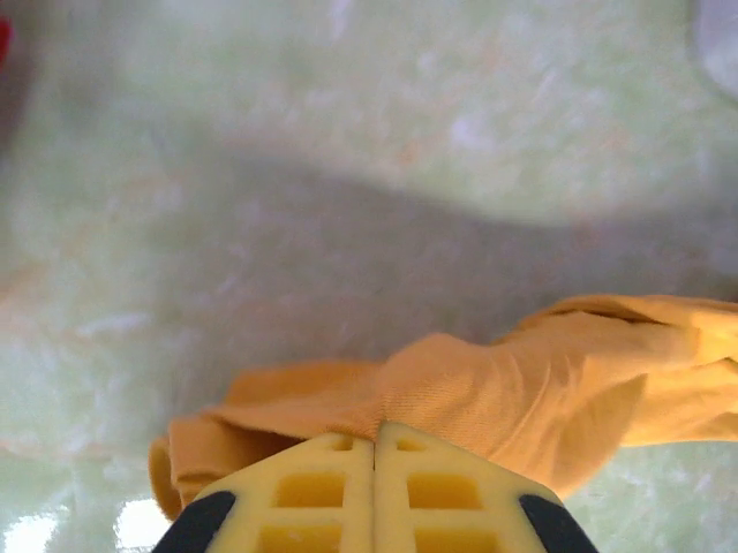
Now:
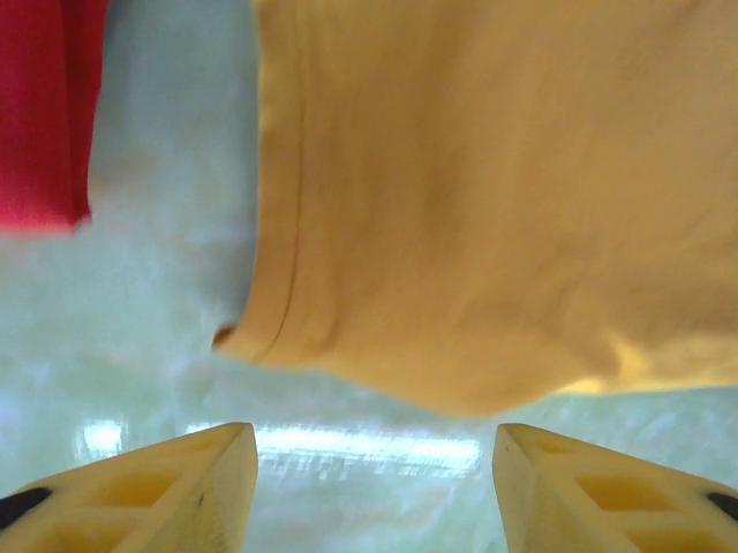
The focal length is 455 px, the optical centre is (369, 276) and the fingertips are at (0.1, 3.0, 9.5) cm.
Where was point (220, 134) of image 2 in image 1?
[102, 241]
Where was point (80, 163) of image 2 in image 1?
out of view
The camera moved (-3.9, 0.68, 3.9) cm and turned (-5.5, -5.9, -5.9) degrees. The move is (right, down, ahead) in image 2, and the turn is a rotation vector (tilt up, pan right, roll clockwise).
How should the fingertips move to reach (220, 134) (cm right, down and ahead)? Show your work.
In image 1: (102, 241)
Lens distortion: small
Without the rotation = (102, 241) rotated by (5.5, 5.9, 5.9) degrees = (165, 176)
Parallax in x = 165 − 220 = -55 px
Pixels from centre = 165 − 369 = -204 px
Depth = (focal length × move right − pixels from centre × move ahead) ÷ parallax = (455 × (-3.9) − (-204) × 3.9) ÷ (-55) = (-1774.5 − (-795.6)) ÷ (-55) = -978.9 ÷ (-55) = 17.8 cm
Right of the camera = (x − centre x) × depth ÷ focal length = (220 − 369) × 17.8 ÷ 455 = -5.8 cm
Down from the camera = (y − centre y) × depth ÷ focal length = (134 − 276) × 17.8 ÷ 455 = -5.6 cm
From the fingertips = (right, down, depth) − fingertips = (-5.8, -5.6, 17.8) − (0.1, 3.0, 9.5) = (-5.9, -8.6, 8.3) cm
Between the fingers? no
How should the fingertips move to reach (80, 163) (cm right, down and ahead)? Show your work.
In image 1: out of view, so can't triangulate
Estimated depth ≈ 13.7 cm
Right of the camera = (x − centre x) × depth ÷ focal length = (80 − 369) × 13.7 ÷ 455 = -8.7 cm
Down from the camera = (y − centre y) × depth ÷ focal length = (163 − 276) × 13.7 ÷ 455 = -3.4 cm
From the fingertips = (right, down, depth) − fingertips = (-8.7, -3.4, 13.7) − (0.1, 3.0, 9.5) = (-8.8, -6.4, 4.2) cm
Between the fingers? no
